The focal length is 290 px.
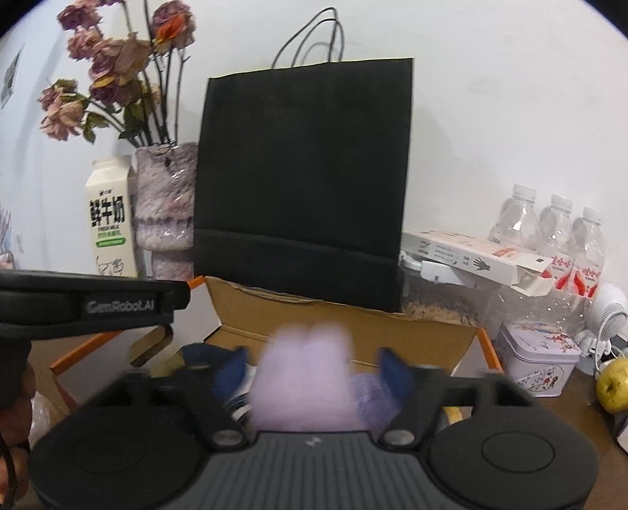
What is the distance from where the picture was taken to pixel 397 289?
287 millimetres

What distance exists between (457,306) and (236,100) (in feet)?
1.120

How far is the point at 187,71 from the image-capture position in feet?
1.241

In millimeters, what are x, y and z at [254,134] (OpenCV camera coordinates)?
(-66, -162, 285)

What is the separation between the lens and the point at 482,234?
0.343 meters

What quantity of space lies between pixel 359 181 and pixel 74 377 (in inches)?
12.03

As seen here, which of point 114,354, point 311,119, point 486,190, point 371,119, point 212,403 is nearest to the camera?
point 212,403

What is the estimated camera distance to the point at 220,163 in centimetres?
30.8

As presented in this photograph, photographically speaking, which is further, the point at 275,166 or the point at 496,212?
the point at 496,212

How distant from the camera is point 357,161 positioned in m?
0.256

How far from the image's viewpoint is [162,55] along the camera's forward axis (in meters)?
0.221

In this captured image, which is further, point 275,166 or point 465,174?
point 465,174

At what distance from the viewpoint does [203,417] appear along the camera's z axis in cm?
6.2

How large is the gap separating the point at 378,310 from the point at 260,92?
271 mm

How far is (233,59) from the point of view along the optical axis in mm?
351

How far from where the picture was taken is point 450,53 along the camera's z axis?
0.266 metres

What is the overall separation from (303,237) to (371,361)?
15.4 centimetres

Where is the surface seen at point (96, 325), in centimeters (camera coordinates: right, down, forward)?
(-7.3, 1.4, 7.7)

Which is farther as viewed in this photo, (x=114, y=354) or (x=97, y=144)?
(x=97, y=144)

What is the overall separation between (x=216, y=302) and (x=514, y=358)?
1.160 ft

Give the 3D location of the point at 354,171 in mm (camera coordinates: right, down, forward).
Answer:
(37, -106, 261)

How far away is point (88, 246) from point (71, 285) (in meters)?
0.771

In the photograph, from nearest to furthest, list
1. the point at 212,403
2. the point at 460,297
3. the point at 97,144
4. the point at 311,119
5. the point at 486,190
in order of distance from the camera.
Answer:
the point at 212,403 → the point at 311,119 → the point at 460,297 → the point at 486,190 → the point at 97,144
